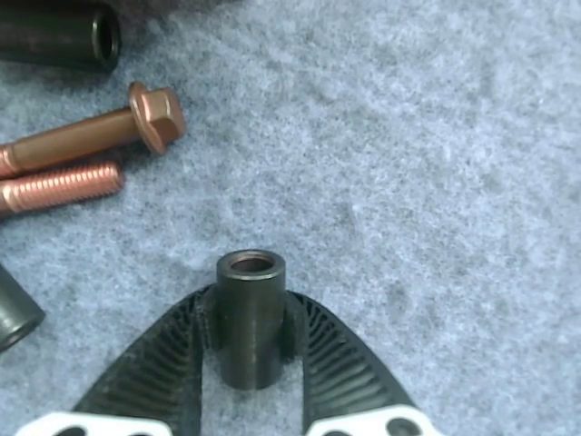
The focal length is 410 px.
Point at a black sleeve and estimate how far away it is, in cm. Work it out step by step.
Location: (249, 319)
Opposite edges: (244, 250), (257, 390)
Apparent size = sqrt((257 - 244)^2 + (390 - 250)^2) = 141 px
True size: about 3.7 cm
Distance = focal length * true size / apparent size = 410 * 3.7 / 141 = 10.8 cm
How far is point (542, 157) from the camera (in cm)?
13.6
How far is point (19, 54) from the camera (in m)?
0.115
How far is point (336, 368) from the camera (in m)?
0.090
